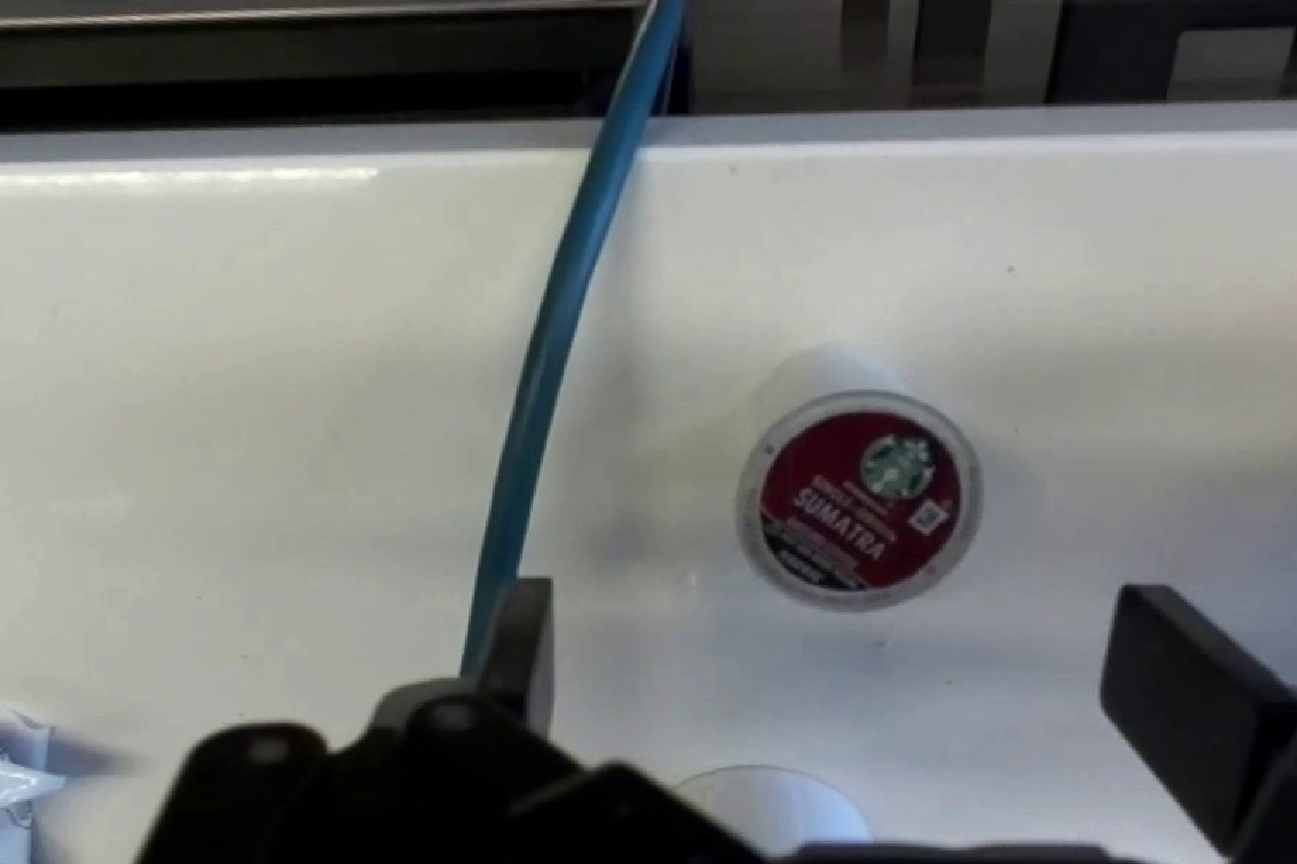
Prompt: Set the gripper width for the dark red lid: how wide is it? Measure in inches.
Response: approx. 1.8 inches

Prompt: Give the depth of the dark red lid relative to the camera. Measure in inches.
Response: approx. 8.1 inches

